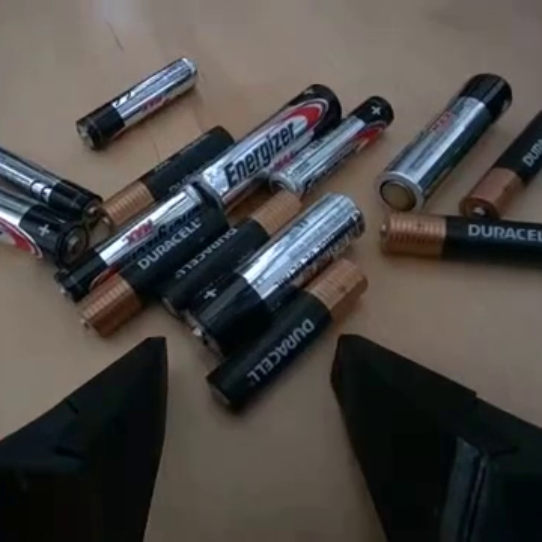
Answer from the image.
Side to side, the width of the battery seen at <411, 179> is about 0.5 inches.
